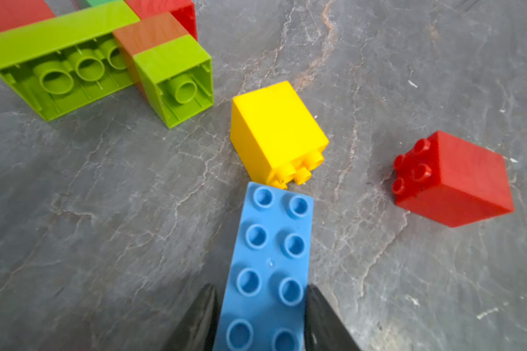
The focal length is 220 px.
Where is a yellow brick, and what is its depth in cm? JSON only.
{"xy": [274, 130], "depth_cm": 10.1}
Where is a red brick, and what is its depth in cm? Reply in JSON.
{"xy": [456, 181], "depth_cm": 10.8}
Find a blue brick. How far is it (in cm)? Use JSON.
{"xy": [271, 240], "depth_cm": 9.1}
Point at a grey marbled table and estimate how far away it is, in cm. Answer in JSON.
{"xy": [83, 202], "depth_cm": 10.5}
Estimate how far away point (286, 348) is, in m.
0.077
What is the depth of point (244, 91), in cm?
14.9
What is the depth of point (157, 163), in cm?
11.9
